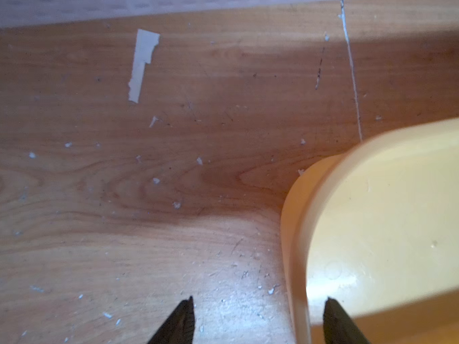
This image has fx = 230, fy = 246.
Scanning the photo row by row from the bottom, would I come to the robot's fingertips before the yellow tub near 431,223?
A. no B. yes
B. yes
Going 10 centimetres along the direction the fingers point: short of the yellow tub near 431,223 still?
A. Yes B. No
B. No
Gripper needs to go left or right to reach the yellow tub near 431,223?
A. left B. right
B. right
